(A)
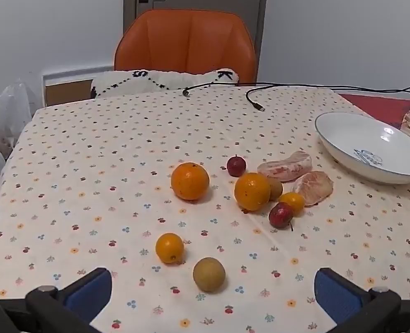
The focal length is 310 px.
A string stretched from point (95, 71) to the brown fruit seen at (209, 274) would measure 171.7 centimeters.
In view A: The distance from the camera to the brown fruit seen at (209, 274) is 23.0 centimeters.
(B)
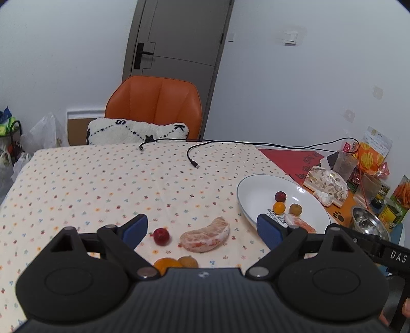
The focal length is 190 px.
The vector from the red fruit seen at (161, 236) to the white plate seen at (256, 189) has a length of 23.2 centimeters.
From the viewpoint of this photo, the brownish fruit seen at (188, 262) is 21.8 centimeters away.
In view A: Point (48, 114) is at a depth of 53.7 centimeters.
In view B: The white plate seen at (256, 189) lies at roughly 39.7 centimeters from the camera.
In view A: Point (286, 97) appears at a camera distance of 67.7 centimeters.
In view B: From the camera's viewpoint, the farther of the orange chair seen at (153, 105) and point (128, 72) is point (128, 72).
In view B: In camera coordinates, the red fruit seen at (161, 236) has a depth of 25.0 centimeters.
